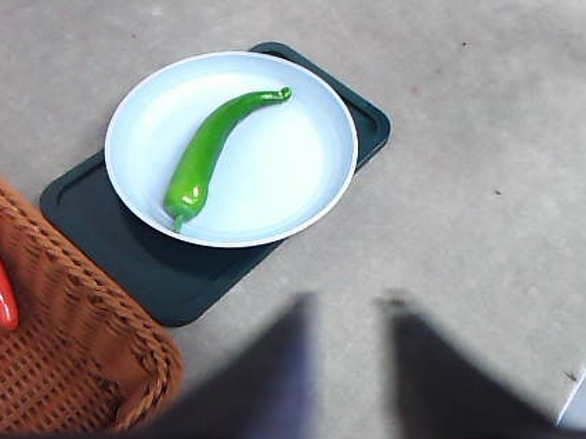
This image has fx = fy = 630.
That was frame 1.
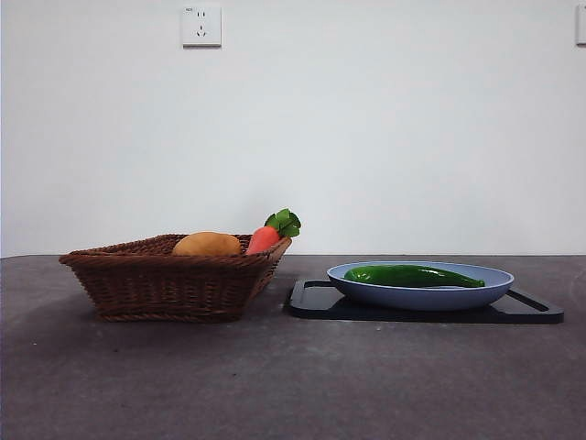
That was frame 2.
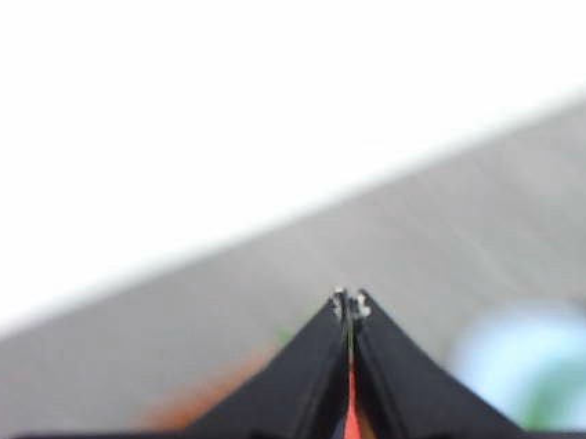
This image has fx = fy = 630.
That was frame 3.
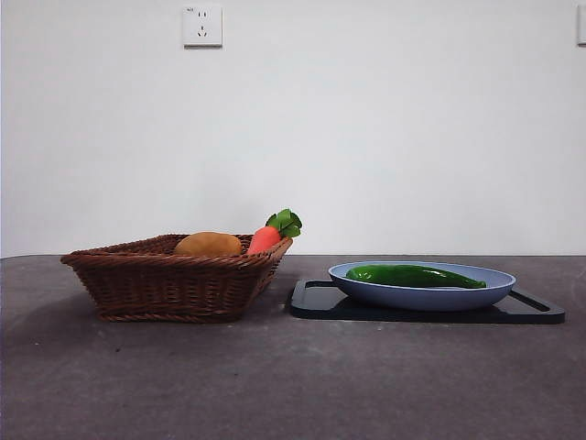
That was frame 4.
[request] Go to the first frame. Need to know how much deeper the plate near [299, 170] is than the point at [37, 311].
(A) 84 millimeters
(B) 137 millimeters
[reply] (A) 84 millimeters
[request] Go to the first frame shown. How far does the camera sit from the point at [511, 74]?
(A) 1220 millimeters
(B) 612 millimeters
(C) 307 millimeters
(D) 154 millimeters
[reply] (B) 612 millimeters
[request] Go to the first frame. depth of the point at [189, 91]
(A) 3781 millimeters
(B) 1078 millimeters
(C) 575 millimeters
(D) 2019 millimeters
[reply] (C) 575 millimeters
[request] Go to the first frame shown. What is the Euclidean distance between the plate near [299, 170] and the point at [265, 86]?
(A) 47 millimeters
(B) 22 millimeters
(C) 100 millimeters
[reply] (C) 100 millimeters
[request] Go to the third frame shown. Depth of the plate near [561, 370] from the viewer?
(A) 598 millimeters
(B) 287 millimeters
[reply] (A) 598 millimeters
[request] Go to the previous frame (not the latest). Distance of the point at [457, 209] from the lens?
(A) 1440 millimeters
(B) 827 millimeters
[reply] (B) 827 millimeters
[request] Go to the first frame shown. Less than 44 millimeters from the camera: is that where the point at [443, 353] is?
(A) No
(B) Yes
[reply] (A) No
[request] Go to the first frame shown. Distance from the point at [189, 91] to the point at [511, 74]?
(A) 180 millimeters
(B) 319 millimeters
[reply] (B) 319 millimeters
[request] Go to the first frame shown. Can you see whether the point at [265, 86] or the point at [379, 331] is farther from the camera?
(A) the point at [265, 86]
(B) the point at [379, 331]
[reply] (A) the point at [265, 86]
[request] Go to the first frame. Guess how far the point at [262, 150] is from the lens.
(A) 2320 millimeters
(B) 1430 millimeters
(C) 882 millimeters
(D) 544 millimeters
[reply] (D) 544 millimeters
